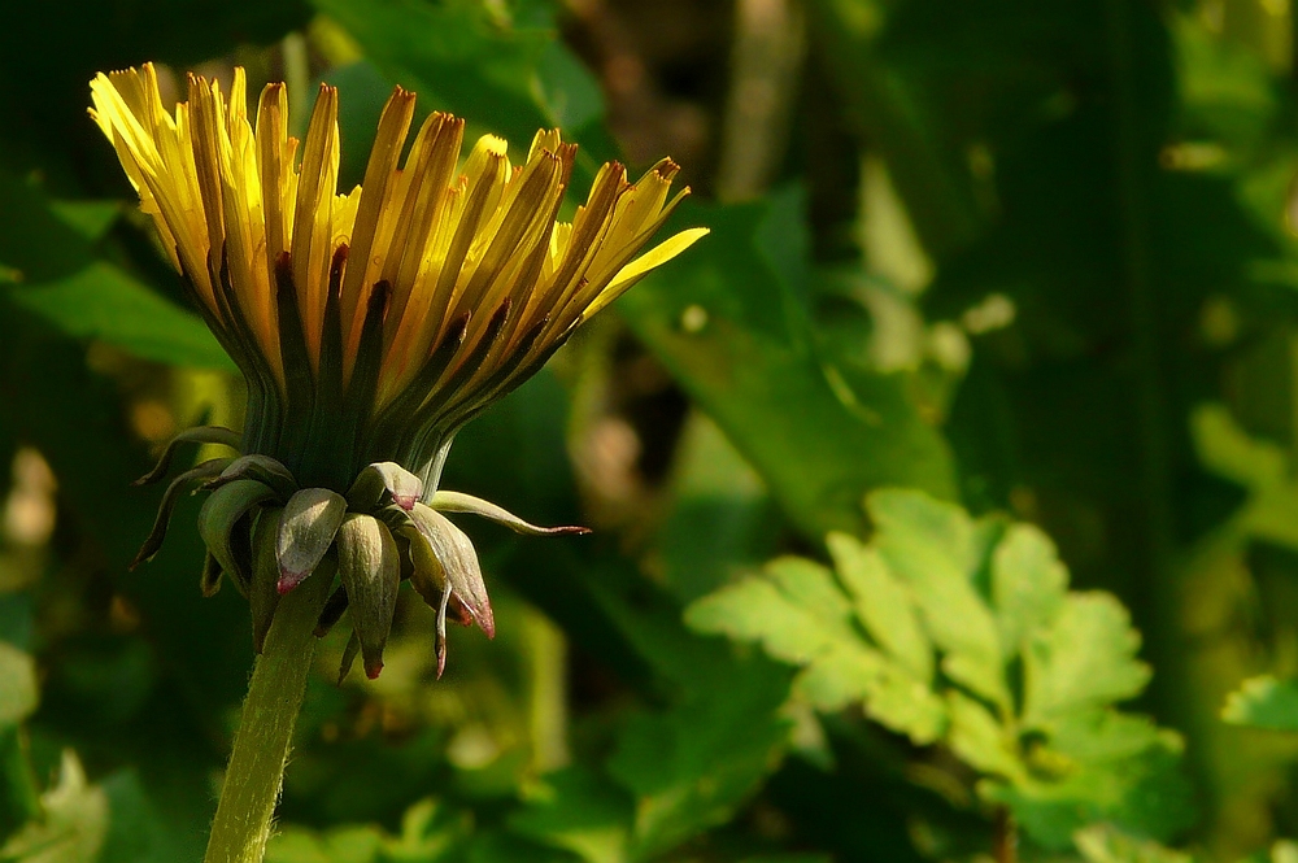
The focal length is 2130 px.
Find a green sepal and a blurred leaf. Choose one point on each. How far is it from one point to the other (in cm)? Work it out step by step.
Green sepal: at (369, 583), depth ≈ 10.8 cm
Blurred leaf: at (979, 650), depth ≈ 15.7 cm
Offset in the image plane ≈ 3.9 cm
Depth offset = 15.7 - 10.8 = 4.9 cm
Distance = √(offset in the image plane² + depth offset²) = √(3.9² + 4.9²) = 6.3 cm
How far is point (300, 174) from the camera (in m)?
0.110
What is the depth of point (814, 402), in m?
0.181
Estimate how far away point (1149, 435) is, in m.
0.215
